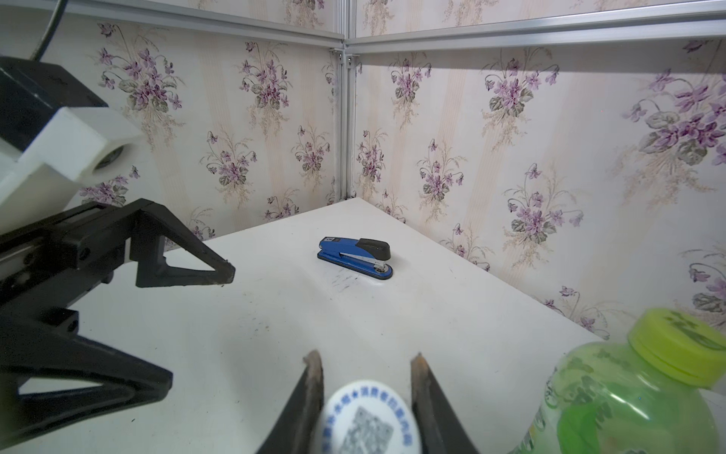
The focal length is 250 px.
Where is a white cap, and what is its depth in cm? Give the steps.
Pixel: (366, 418)
Opposite edges: (319, 416), (413, 416)
Apparent size = 413 − 319 = 94 px
Actual size ≈ 2.6 cm
Distance = focal length × actual size / apparent size = 250 × 2.6 / 94 = 6.9 cm
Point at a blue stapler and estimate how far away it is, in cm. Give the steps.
Pixel: (361, 254)
Opposite edges: (353, 270), (359, 239)
Apparent size = √((359 − 353)² + (270 − 239)²) = 32 px
Actual size ≈ 5.7 cm
Distance = focal length × actual size / apparent size = 250 × 5.7 / 32 = 44.5 cm
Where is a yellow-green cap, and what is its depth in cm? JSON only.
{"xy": [661, 345], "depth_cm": 12.3}
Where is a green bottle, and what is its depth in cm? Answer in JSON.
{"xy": [624, 402], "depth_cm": 13.4}
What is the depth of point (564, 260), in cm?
44.1
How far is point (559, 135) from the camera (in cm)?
40.5
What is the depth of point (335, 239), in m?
0.51
